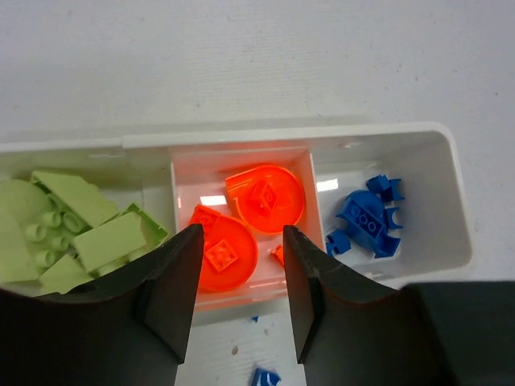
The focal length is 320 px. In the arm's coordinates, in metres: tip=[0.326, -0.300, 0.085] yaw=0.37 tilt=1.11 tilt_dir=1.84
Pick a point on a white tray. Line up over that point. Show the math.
White tray: at (379, 135)
Where the gripper would land: (233, 240)
Gap right in the image ≈ 0.084 m
Gap up in the image ≈ 0.062 m
Image right, in the arm's axes = (cos(yaw), sin(yaw)) = (cos(0.37), sin(0.37)) = (0.932, 0.362)
Image up, in the arm's axes = (-sin(yaw), cos(yaw)) = (-0.362, 0.932)
Move = gap right × image right + gap up × image up = 0.084 × (0.932, 0.362) + 0.062 × (-0.362, 0.932) = (0.056, 0.088) m
Target = tip + move = (0.326, -0.300) + (0.056, 0.088) = (0.382, -0.212) m
Distance to move = √(0.056² + 0.088²) = 0.104 m
Lined up before the move (within 0.02 m)? 0.104 ≥ 0.02, so no
